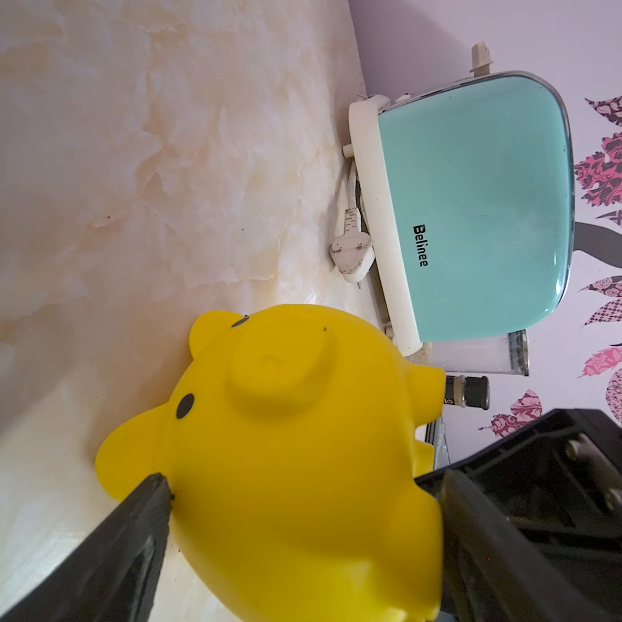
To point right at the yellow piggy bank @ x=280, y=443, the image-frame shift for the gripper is up.
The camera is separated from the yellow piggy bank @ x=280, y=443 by 0.092 m.
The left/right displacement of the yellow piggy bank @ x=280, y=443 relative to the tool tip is 0.005 m to the left.
